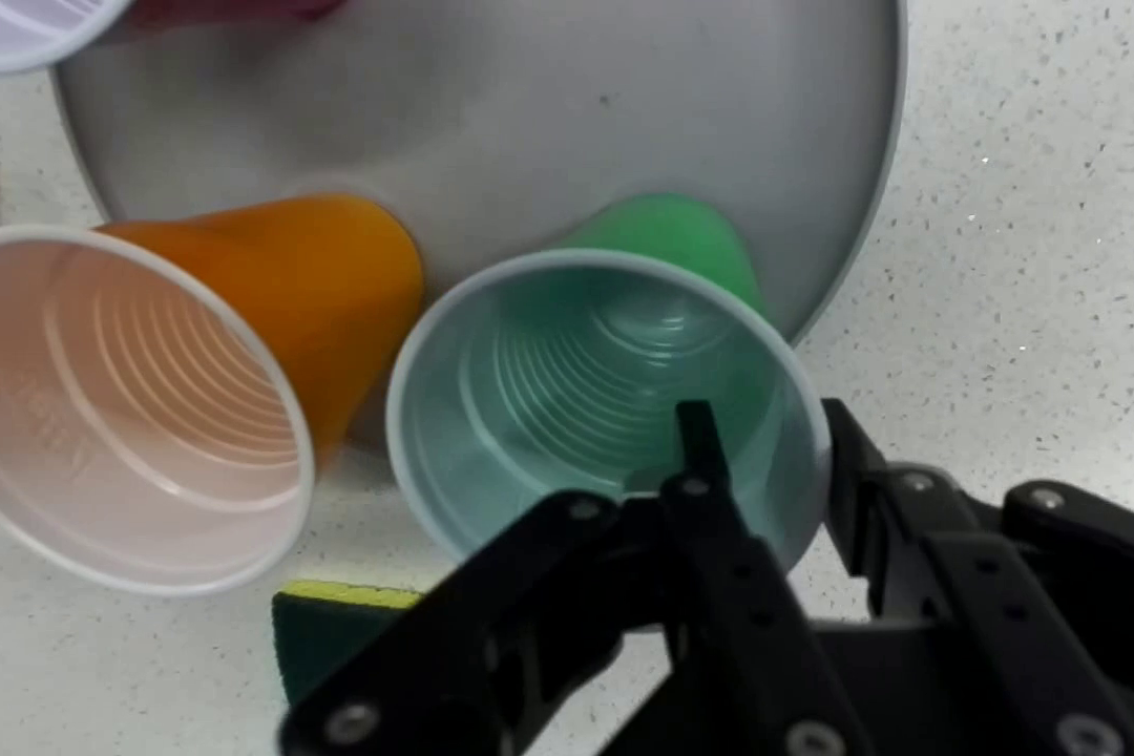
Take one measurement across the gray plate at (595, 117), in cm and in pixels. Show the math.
Actual size ~ 26.8 cm
Opposite edges: (86, 170), (885, 170)
Size in the image = 885 - 86 = 799 px
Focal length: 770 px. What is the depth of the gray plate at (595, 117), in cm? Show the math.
Depth = focal length * actual size / size in the image = 770 * 26.8 / 799 = 25.8 cm
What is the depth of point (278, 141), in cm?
25.9
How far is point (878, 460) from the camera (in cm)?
13.9
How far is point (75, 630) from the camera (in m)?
0.355
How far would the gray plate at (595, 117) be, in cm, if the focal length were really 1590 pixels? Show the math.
Depth = focal length * actual size / size in the image = 1590 * 26.8 / 799 = 53.3 cm
